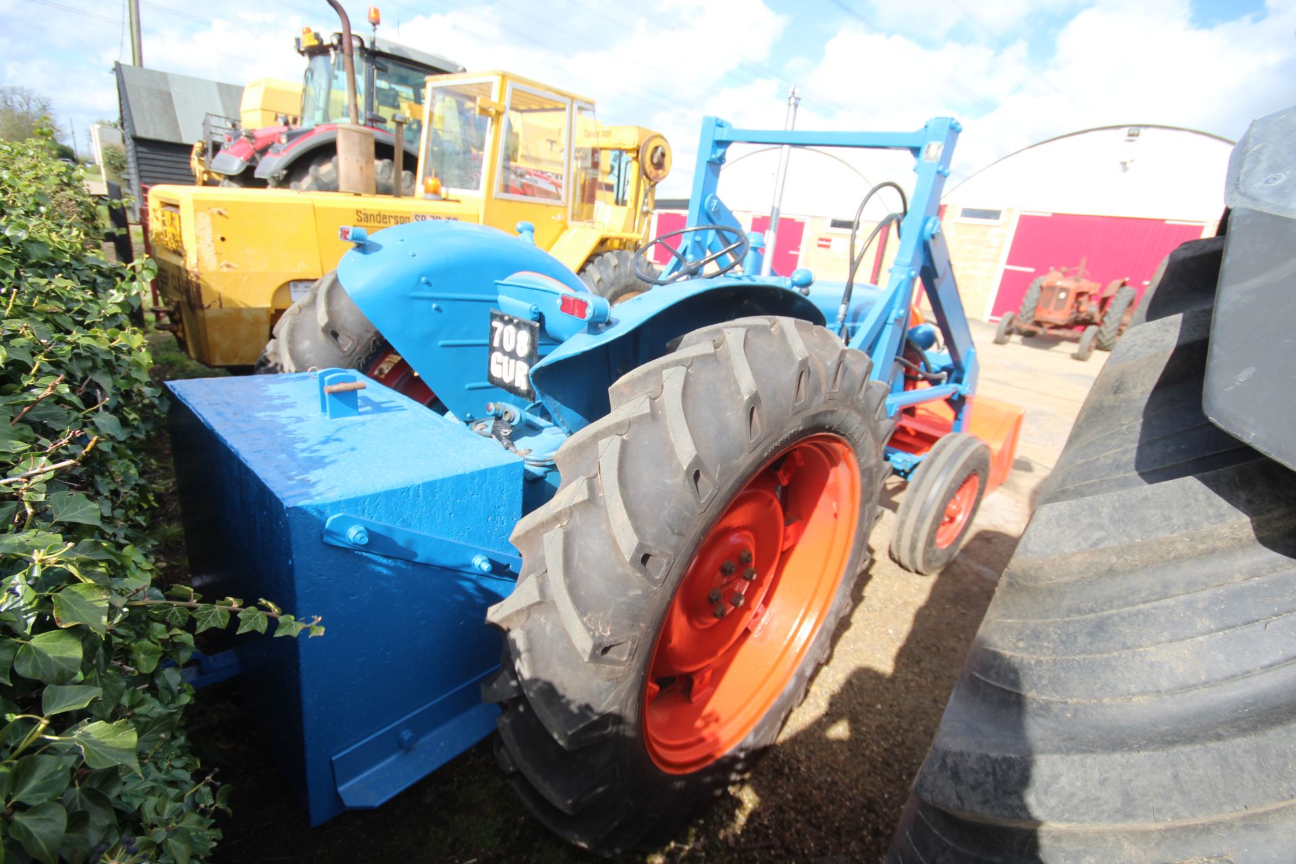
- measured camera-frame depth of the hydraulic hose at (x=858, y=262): 2.98 m
